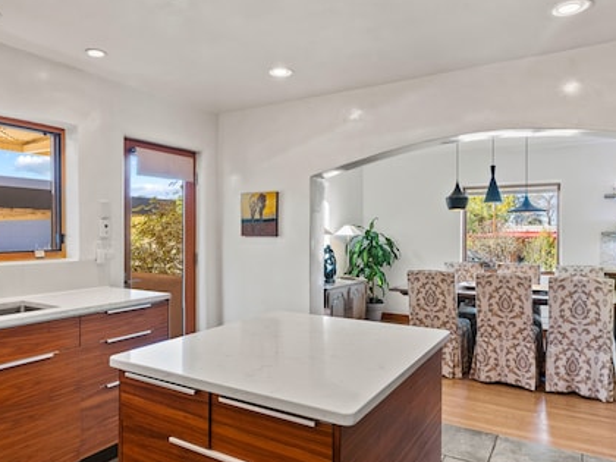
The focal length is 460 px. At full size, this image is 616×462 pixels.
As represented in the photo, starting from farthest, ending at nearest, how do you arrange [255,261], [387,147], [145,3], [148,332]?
[255,261] → [387,147] → [148,332] → [145,3]

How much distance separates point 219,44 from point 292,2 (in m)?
0.68

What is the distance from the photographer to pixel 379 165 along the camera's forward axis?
7.25 metres

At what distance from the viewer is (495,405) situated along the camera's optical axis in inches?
143

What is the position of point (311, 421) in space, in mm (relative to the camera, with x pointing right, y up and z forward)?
(7, -462, 1110)

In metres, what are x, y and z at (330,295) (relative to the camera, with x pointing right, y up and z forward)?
(0.26, -0.75, 5.37)

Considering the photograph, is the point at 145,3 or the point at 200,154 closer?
the point at 145,3

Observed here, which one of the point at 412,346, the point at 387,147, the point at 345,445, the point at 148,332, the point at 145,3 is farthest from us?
the point at 387,147

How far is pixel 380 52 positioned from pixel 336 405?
2384 mm

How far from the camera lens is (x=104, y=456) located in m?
2.58

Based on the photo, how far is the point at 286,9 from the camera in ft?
7.61

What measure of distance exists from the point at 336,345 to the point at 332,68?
6.99 ft

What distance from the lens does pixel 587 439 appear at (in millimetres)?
3055

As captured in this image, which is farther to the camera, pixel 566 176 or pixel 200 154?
pixel 566 176

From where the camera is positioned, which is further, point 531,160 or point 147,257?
point 531,160

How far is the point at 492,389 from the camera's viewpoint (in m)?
4.01

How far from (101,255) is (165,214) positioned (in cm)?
82

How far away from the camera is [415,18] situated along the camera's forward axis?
8.01ft

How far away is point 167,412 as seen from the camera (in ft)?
4.42

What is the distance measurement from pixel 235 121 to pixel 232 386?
11.1 ft

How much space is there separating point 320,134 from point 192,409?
2.85 metres

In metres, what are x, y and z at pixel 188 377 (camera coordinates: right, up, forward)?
(-0.34, -0.42, 1.28)

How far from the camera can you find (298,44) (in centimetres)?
277
